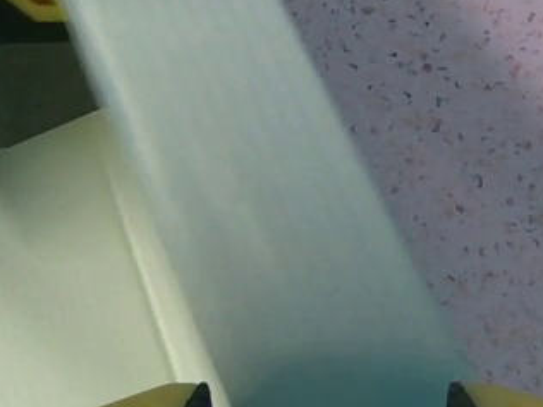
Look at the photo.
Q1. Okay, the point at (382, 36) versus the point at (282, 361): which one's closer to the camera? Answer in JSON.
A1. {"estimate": "point at (282, 361)"}

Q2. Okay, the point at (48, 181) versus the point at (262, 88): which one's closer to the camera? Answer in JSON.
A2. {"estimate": "point at (262, 88)"}

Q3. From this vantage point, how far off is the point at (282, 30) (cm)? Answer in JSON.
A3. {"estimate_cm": 12.8}

